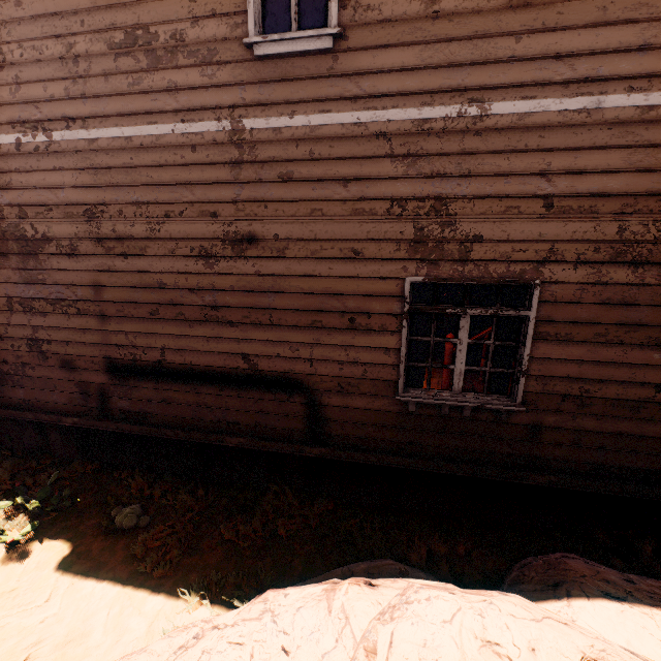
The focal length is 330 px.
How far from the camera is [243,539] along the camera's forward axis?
169 inches

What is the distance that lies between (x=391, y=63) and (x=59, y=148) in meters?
4.20

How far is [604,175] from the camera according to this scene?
3230 mm

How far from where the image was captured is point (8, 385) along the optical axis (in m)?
5.43

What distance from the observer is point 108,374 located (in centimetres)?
500

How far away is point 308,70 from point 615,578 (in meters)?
5.75

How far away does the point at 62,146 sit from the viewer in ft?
13.8

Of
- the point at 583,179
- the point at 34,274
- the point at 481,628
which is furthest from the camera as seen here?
the point at 34,274

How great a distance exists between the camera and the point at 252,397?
4602 millimetres

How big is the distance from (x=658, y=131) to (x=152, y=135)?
208 inches

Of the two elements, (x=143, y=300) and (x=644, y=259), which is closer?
(x=644, y=259)

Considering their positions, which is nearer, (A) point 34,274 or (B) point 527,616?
(B) point 527,616

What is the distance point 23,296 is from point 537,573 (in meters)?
7.35

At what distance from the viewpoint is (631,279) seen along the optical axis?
11.1 ft

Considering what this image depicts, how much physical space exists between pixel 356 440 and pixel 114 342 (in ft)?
12.4

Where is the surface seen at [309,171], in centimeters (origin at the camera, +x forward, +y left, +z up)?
(373, 24, 179)

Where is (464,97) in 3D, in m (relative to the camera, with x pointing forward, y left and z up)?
(3.29, -1.33, 2.32)

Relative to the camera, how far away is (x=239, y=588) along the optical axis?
3676 millimetres

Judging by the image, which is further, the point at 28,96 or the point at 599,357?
the point at 28,96

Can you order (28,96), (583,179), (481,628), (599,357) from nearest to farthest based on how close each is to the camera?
(481,628)
(583,179)
(599,357)
(28,96)

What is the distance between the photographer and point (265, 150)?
3764 millimetres

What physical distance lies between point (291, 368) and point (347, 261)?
157 centimetres

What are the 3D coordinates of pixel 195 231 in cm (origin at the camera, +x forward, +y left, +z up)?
(416, 169, 124)
